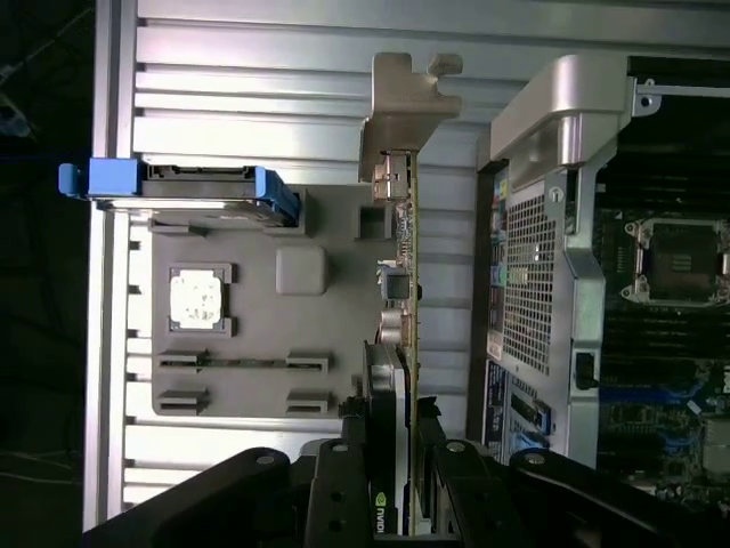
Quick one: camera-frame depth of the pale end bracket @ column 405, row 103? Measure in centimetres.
roughly 11.8 cm
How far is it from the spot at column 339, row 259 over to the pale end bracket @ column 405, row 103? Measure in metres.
roughly 0.286 m
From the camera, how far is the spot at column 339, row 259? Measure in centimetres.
roughly 40.1 cm
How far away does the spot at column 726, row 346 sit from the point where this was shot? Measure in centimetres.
roughly 38.8 cm
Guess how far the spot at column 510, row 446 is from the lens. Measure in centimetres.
roughly 36.3 cm
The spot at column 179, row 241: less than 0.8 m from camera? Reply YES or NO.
YES
